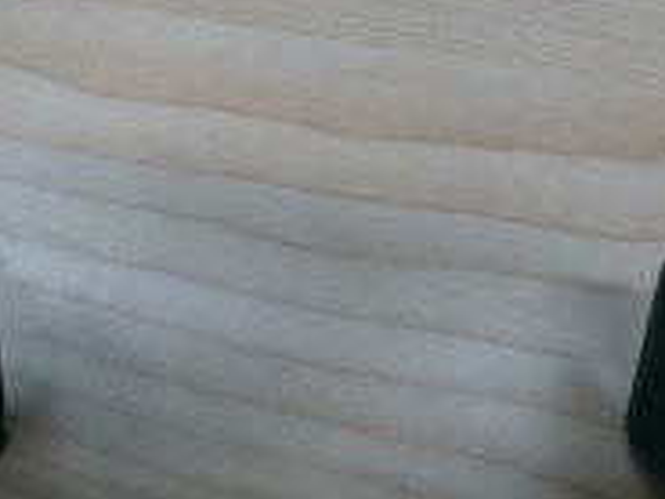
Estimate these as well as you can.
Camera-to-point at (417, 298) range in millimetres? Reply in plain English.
110 mm.
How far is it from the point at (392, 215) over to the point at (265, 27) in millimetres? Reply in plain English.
Around 41 mm, point to point.
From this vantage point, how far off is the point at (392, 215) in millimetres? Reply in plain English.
Maybe 117 mm.
